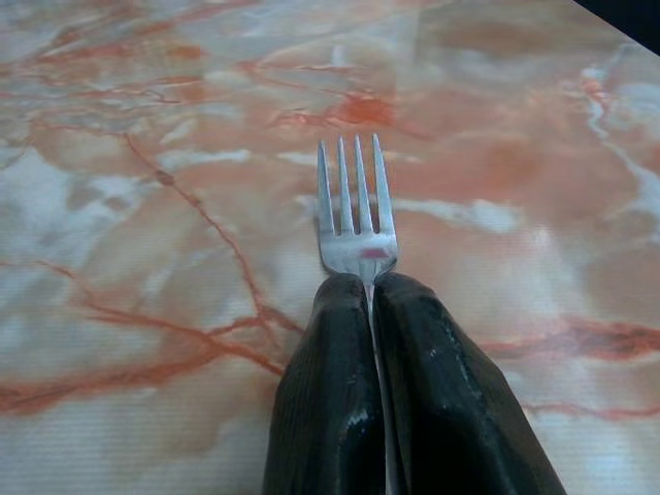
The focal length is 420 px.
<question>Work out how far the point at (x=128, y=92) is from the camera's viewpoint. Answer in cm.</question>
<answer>about 22.2 centimetres</answer>
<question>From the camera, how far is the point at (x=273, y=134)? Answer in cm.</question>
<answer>about 18.4 centimetres</answer>
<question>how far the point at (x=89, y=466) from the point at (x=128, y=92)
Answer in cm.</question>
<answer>about 19.2 centimetres</answer>
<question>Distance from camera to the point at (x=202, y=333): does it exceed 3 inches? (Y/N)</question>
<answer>Y</answer>
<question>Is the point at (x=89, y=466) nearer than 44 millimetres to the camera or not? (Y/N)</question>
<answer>N</answer>
